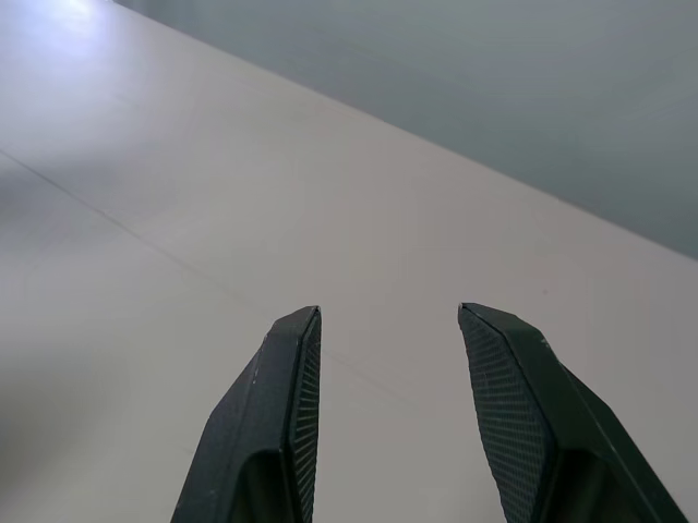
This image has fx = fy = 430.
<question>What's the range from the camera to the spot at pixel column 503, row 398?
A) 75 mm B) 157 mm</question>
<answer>A</answer>
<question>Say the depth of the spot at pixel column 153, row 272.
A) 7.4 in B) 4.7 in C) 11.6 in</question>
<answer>C</answer>
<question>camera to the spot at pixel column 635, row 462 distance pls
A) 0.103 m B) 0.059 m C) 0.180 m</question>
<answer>B</answer>
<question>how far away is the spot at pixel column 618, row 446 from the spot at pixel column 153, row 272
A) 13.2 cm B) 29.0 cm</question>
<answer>B</answer>
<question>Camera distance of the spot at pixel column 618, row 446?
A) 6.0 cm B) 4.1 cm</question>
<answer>A</answer>
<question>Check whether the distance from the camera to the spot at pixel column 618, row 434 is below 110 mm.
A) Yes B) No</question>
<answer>A</answer>
